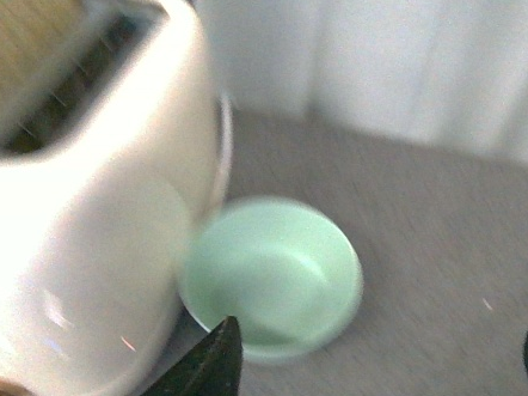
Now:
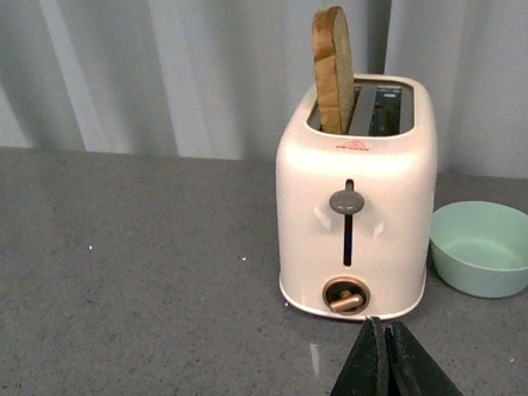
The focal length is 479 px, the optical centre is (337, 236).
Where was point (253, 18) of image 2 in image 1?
out of view
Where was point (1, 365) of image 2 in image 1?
out of view
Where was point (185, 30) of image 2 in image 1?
out of view
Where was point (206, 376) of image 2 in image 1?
out of view
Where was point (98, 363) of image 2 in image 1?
out of view
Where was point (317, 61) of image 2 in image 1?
out of view
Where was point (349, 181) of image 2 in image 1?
out of view
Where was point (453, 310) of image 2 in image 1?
hidden
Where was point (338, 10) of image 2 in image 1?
out of view
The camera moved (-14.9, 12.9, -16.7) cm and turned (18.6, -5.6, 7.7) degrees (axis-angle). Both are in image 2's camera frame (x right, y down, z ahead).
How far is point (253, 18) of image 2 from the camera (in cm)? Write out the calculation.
Same point in image 1: out of view, so can't triangulate
Depth ~ 60.0 cm
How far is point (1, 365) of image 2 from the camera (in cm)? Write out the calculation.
Same point in image 1: out of view, so can't triangulate
Depth ~ 38.1 cm
